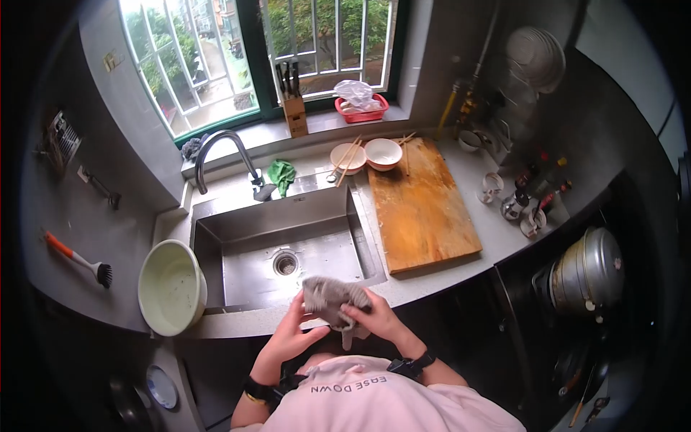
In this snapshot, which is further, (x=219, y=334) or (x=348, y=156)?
(x=348, y=156)

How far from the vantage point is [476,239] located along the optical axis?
2.116 feet

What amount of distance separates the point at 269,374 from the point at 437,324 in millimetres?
1197

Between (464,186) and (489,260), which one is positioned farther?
(464,186)

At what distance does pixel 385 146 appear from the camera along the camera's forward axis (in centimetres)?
75.7

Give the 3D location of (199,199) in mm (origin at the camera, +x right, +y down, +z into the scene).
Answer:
(-658, -40, 756)

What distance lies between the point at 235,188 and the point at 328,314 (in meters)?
0.67

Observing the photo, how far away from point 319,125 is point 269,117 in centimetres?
31.9

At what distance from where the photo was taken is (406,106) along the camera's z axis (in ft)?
2.72

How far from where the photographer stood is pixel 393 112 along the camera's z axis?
0.92 metres

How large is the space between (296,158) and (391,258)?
54.3cm

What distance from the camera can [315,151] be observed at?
855 mm

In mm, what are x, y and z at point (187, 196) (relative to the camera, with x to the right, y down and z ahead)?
(-703, -49, 723)

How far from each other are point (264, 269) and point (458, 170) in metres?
0.92

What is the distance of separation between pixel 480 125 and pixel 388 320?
0.86 m

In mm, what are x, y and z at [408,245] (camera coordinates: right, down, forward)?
(155, 109, 634)

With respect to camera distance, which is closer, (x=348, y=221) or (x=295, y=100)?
(x=295, y=100)

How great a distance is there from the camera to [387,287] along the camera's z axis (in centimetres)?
61.5

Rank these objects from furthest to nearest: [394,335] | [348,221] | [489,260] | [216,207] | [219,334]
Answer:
[348,221], [216,207], [489,260], [219,334], [394,335]

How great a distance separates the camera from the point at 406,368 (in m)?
0.30

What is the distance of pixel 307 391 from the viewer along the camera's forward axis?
219 mm

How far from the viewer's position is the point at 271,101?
77.1cm

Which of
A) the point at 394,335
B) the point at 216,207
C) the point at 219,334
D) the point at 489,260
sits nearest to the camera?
the point at 394,335
